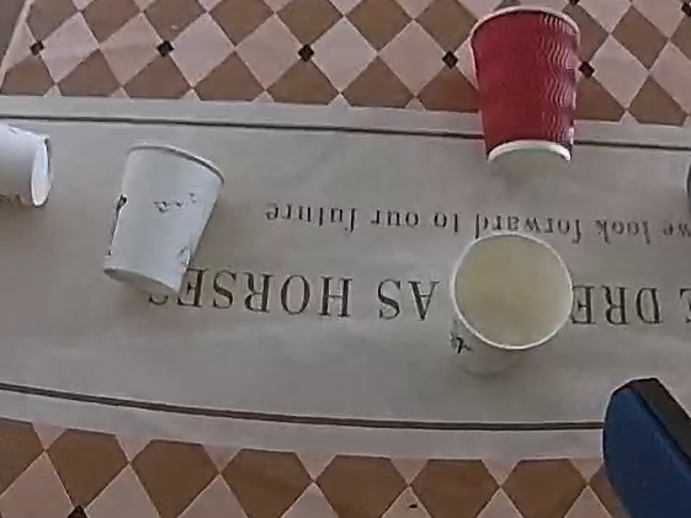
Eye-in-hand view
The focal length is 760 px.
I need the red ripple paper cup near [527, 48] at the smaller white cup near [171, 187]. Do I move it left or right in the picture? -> Left
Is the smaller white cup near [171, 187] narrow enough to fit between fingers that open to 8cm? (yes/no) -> Yes
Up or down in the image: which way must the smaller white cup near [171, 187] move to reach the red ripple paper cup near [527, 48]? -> Up
